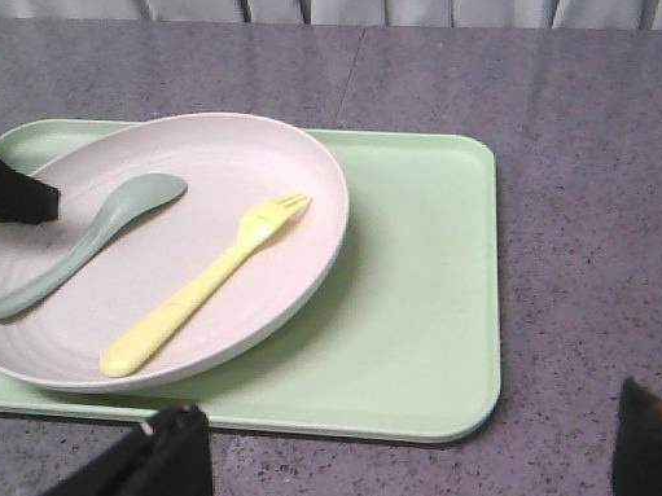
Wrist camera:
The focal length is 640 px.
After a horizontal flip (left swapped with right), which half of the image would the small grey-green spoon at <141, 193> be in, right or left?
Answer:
right
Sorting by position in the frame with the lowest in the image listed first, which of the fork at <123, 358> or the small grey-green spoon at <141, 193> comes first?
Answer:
the fork
